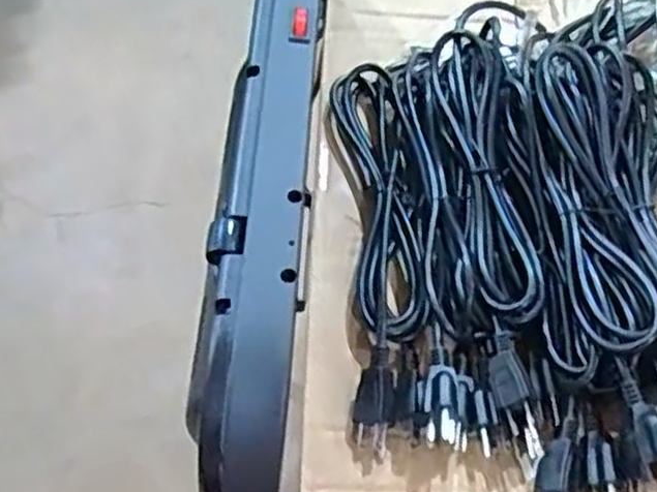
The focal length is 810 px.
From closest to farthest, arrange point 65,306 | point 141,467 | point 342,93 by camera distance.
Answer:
point 342,93 → point 141,467 → point 65,306

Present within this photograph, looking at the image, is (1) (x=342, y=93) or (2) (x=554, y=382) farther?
(1) (x=342, y=93)

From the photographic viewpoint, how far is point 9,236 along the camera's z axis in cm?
178.7

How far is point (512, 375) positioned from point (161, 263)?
1325 millimetres

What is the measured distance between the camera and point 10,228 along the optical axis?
1.791 metres

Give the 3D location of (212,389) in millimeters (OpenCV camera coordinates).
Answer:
(-59, 74, 419)

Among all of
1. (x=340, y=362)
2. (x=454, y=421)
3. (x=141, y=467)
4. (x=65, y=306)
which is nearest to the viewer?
(x=454, y=421)

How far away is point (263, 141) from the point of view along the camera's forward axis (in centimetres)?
46.3

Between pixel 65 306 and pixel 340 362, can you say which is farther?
pixel 65 306

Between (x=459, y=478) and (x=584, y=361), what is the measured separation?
11.0 cm

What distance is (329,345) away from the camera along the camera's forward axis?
554 mm

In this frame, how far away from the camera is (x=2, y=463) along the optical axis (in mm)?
1540

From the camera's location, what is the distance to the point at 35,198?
1.804 metres

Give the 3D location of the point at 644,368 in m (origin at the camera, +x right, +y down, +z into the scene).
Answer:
(0.204, 0.079, 0.508)

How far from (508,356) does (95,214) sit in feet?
4.722

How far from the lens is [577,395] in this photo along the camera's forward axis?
506 mm

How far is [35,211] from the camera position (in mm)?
1807

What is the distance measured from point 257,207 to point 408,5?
0.336m

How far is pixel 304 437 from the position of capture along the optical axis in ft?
1.710

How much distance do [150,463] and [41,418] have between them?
0.845 feet

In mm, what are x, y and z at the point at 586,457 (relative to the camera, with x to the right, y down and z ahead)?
(163, 134, 499)

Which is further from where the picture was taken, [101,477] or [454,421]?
[101,477]

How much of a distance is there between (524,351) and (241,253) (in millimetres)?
217
